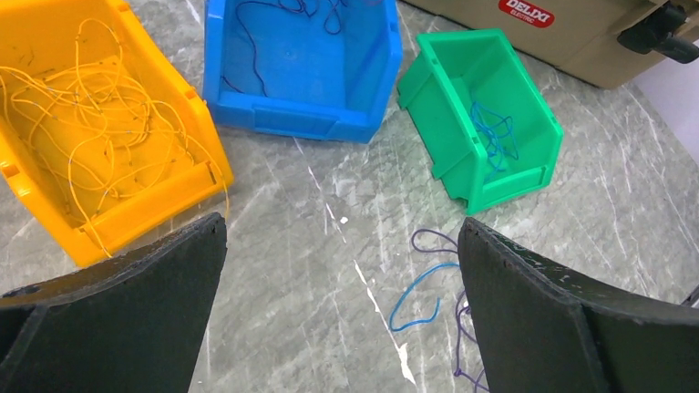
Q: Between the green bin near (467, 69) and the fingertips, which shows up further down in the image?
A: The fingertips.
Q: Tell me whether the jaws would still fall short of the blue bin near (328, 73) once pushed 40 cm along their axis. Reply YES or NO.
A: NO.
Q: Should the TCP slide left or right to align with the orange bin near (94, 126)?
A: Left.
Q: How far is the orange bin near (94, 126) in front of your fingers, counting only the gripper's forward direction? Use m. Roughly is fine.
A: 0.15 m.
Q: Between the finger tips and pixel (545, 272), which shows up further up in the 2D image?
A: The finger tips.
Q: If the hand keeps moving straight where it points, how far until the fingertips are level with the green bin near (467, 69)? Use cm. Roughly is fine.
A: 33 cm.
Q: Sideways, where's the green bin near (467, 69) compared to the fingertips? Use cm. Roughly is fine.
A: Right by 14 cm.
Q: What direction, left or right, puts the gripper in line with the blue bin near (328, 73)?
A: Left.
